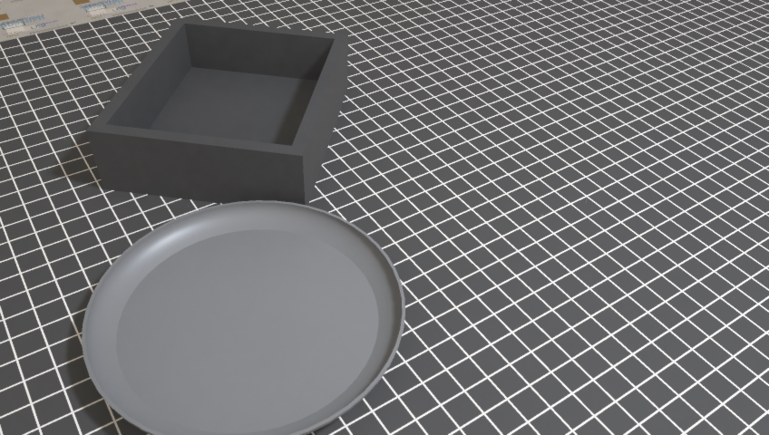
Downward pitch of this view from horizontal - 42°
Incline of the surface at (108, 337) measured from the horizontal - 28°
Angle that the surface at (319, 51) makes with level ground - 90°
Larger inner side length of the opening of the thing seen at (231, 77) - 114 mm
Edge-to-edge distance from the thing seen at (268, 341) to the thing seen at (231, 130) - 7 mm
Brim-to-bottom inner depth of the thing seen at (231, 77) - 31 mm
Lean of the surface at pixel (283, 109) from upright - 90°
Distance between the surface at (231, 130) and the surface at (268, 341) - 155 mm
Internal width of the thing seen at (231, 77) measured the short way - 96 mm
